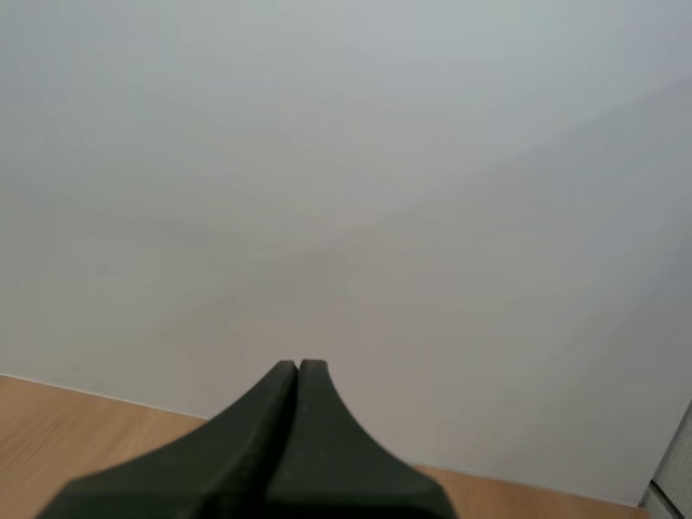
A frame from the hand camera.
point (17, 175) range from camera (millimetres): 467
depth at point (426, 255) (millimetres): 469
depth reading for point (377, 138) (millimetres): 431
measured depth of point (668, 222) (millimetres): 440
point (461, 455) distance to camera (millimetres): 549
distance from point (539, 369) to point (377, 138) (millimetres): 333
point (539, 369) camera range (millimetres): 503
